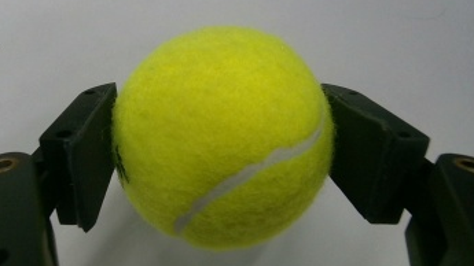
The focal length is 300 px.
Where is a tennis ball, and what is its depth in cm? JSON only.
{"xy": [223, 126], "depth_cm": 5.7}
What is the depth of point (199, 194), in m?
0.060
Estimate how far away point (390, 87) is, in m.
0.180
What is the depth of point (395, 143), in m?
0.072
